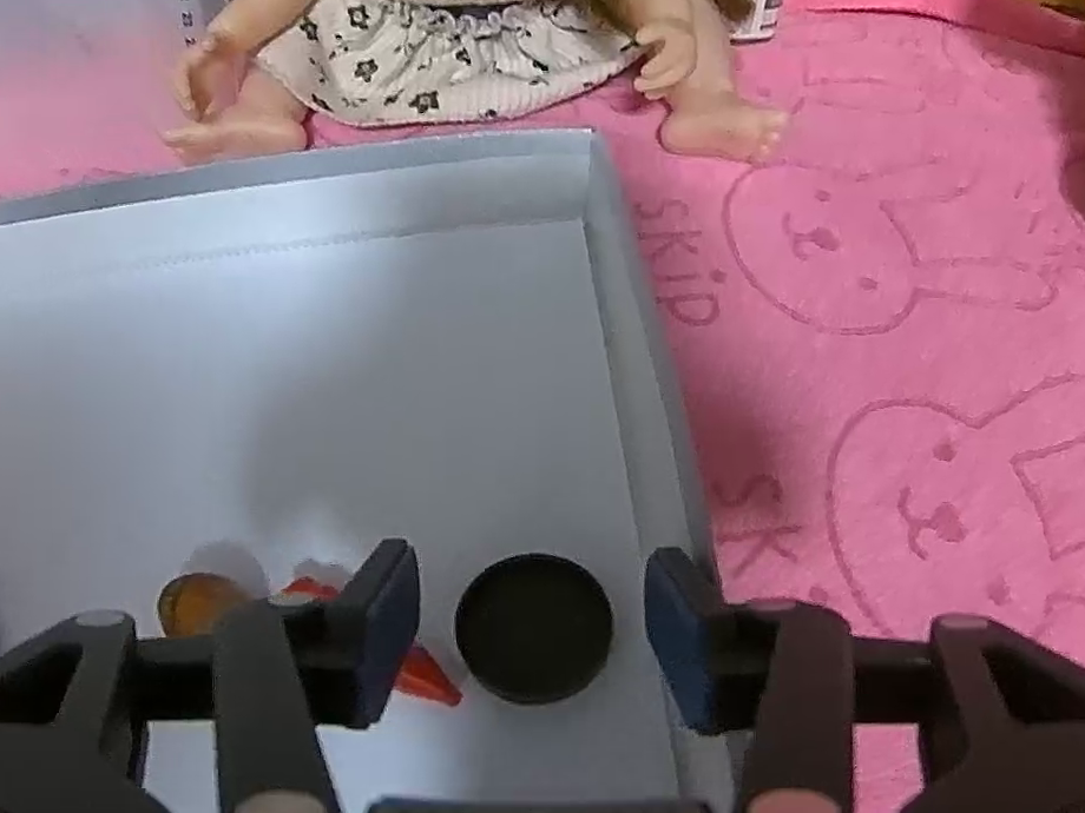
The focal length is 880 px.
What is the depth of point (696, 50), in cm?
28.0
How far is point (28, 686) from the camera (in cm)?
7.3
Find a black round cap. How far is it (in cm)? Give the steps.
Pixel: (534, 623)
Edges: (455, 629), (612, 629)
Size in pixels = 612 - 455 = 157 px
Real size: about 3.3 cm
Distance from the camera = focal length * real size / size in pixels = 880 * 3.3 / 157 = 18.5 cm
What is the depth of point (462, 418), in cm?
22.2
